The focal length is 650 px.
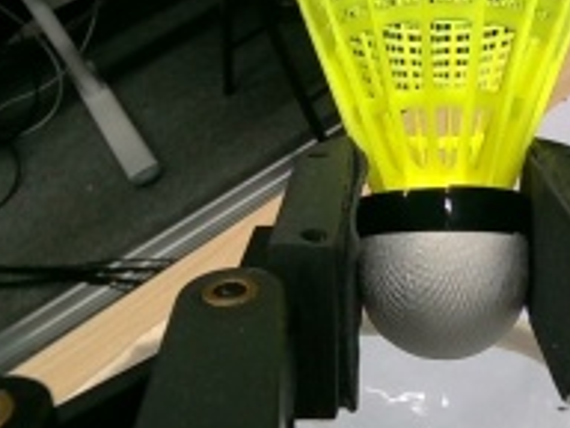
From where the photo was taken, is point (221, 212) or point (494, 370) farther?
point (221, 212)

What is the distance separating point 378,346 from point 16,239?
1.292 meters

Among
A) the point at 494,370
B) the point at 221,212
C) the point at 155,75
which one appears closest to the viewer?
the point at 494,370

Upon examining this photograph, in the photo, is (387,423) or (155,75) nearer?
(387,423)

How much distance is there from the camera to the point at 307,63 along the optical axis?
1.569 m

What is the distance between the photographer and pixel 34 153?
5.469 ft

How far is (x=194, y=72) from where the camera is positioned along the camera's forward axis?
1695 millimetres

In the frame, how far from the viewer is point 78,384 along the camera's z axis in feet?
1.448

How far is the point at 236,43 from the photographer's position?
170.5 centimetres

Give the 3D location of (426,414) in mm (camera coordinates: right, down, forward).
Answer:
(76, 107, 340)

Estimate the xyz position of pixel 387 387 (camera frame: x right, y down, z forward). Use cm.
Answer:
(5.7, 9.6, 35.5)

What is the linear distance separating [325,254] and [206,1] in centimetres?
192.1

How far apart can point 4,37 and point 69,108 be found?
0.974 feet

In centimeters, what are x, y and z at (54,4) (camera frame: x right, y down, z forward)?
(-51.1, -47.6, 155.2)

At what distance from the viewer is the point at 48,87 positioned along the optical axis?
1803 mm

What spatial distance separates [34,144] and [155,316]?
1342 millimetres

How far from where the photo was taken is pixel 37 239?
4.878 feet

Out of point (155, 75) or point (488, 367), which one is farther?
point (155, 75)

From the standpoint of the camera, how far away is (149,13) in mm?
1911

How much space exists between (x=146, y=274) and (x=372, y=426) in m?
1.045

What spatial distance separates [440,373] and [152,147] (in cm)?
129.7

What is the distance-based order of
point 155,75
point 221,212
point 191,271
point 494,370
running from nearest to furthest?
point 494,370 < point 191,271 < point 221,212 < point 155,75

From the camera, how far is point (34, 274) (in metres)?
1.426
